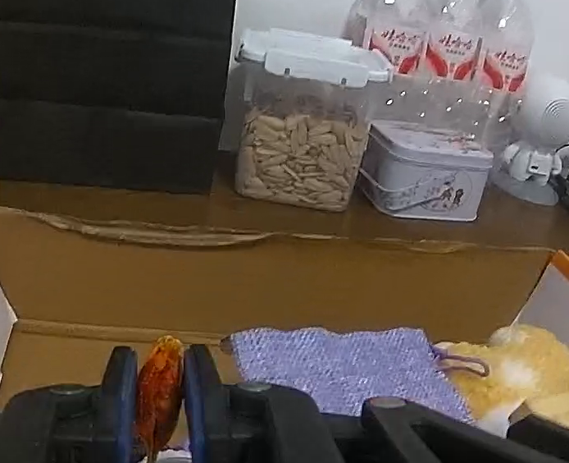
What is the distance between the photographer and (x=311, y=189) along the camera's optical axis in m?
0.497

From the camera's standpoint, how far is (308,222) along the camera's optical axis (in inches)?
19.19

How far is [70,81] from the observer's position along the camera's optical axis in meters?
0.438

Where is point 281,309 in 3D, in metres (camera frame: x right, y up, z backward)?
(-0.001, -0.040, -0.320)

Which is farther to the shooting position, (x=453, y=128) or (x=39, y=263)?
(x=453, y=128)

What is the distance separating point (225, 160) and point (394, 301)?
26.9 cm

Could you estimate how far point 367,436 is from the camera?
9.8 centimetres

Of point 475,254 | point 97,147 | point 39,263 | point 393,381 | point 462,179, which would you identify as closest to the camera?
point 393,381

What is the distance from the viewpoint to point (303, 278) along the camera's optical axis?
0.313 meters

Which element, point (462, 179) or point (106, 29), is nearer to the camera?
point (106, 29)

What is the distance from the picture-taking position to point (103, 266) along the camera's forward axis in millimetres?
288

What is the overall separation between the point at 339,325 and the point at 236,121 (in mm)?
250

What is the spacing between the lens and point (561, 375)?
0.851 ft

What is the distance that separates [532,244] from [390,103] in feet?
0.611

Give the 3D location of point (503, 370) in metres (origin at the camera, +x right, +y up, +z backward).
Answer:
(0.096, -0.059, -0.247)

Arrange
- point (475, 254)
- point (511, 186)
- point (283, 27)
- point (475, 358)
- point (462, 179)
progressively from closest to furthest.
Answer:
point (475, 358) → point (475, 254) → point (462, 179) → point (283, 27) → point (511, 186)

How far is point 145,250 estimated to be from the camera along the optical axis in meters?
0.289

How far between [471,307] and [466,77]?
0.303m

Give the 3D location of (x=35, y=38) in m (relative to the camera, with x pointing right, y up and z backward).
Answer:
(-0.184, 0.147, -0.419)

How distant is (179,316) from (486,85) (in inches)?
16.41

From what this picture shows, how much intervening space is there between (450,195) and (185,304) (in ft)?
0.998

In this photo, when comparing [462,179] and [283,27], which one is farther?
[283,27]

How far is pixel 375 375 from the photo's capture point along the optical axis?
0.754 feet
